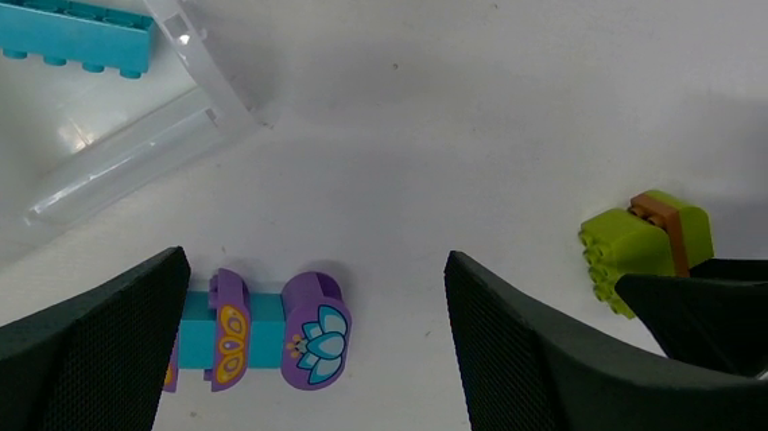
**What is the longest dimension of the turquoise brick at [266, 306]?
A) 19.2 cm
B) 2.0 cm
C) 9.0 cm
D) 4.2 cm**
D) 4.2 cm

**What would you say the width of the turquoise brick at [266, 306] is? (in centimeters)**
1.8 cm

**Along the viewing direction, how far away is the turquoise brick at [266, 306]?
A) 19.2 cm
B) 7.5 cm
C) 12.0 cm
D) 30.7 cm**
D) 30.7 cm

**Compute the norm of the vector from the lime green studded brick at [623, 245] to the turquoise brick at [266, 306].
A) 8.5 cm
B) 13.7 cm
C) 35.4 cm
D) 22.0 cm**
D) 22.0 cm

